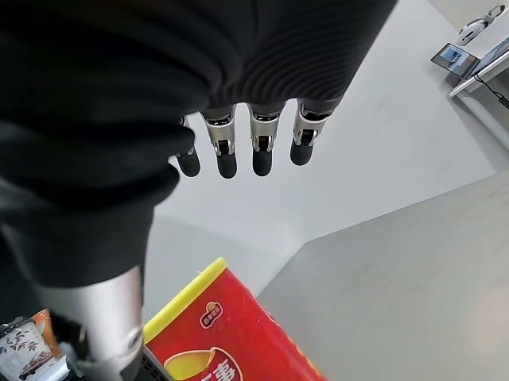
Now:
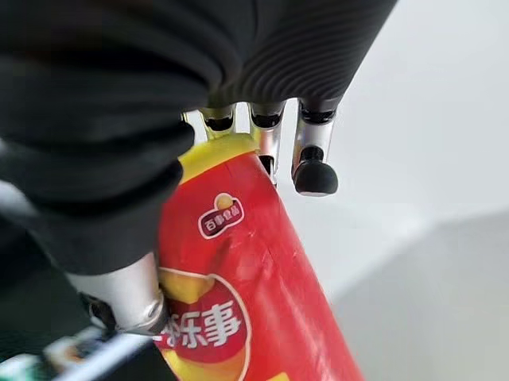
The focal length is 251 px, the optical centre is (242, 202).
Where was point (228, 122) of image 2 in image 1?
on the gripper
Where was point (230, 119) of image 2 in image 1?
on the gripper
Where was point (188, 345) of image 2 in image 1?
out of view
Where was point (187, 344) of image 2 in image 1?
out of view
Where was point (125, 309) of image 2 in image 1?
on the gripper
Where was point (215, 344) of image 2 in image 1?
out of view
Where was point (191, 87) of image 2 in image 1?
on the gripper
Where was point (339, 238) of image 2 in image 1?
[250, 264]
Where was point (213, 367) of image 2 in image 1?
out of view
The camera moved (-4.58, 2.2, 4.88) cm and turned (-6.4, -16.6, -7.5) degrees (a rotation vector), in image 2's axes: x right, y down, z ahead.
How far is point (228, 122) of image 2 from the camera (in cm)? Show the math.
Same point in image 1: it moves with the camera, so can't triangulate
Depth: about 12.2 cm
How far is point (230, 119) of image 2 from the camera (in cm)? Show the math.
Same point in image 1: it moves with the camera, so can't triangulate
Depth: about 12.1 cm
